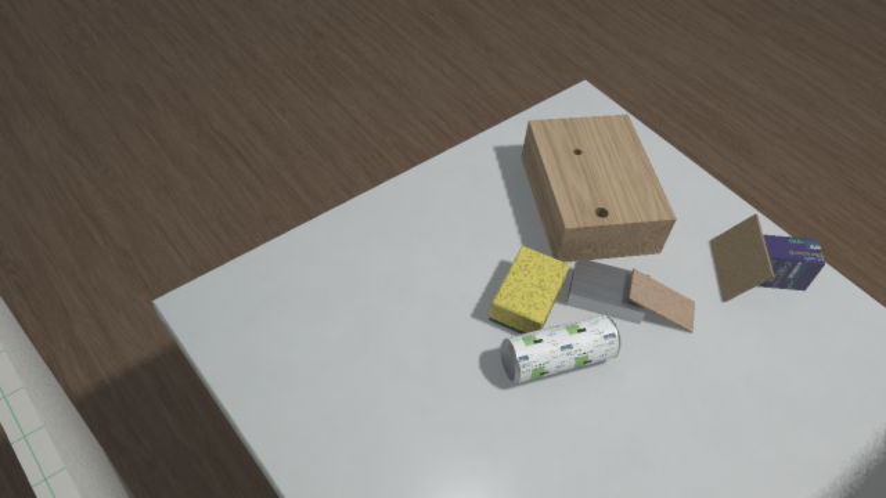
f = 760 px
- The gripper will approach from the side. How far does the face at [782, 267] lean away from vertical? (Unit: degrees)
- ~2°
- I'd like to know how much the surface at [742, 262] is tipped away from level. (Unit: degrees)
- ~58°
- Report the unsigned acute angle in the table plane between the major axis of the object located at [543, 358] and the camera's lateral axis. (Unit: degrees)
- ~18°
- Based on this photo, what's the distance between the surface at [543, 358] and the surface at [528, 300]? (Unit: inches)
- ~3.3 inches
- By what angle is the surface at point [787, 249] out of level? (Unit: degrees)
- ~0°
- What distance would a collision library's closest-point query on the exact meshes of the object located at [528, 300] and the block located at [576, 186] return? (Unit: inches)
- ~1.0 inches
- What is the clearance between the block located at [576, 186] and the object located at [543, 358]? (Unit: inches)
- ~4.2 inches
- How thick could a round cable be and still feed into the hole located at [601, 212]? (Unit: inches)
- ~0.7 inches
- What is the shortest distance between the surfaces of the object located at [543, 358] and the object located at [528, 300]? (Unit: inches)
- ~0.2 inches
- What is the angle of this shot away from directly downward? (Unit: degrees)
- ~39°
